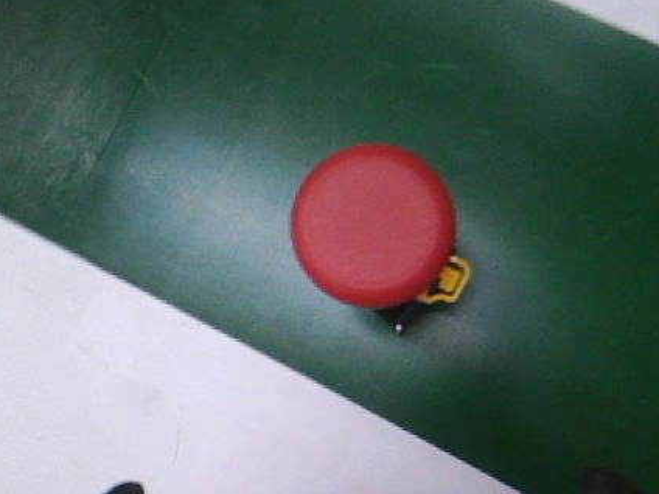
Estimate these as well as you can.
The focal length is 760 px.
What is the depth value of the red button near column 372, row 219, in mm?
167 millimetres or so.
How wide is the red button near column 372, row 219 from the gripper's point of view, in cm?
About 3.6 centimetres.
